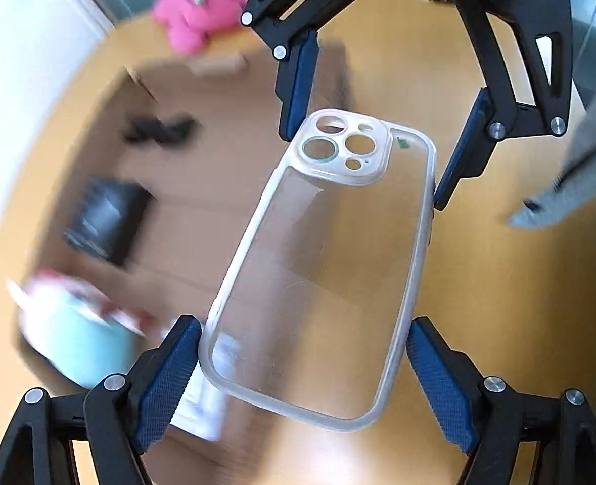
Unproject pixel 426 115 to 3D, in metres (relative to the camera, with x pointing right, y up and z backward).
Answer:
(0.165, 0.162, -0.350)

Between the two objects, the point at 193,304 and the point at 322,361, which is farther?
the point at 193,304

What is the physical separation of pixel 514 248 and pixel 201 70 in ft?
1.423

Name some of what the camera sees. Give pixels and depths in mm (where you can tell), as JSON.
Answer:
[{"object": "wooden table", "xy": [485, 289], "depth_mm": 272}, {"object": "clear phone case", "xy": [327, 270]}]

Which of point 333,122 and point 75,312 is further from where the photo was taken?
point 75,312

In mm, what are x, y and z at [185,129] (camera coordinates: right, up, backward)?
(-164, 161, -407)

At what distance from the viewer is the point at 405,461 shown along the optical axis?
0.235m

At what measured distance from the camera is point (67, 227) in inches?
13.91

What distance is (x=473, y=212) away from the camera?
0.299 metres

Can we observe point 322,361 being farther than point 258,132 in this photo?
No

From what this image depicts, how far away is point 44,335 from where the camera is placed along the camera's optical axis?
26.6 centimetres

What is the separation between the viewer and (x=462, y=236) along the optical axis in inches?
11.61

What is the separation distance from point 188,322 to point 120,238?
287 mm

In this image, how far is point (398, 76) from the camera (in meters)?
0.381

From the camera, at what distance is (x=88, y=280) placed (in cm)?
38.1

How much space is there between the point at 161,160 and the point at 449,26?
21.16 inches

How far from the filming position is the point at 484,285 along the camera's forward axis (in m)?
0.274

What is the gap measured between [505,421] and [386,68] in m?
0.456
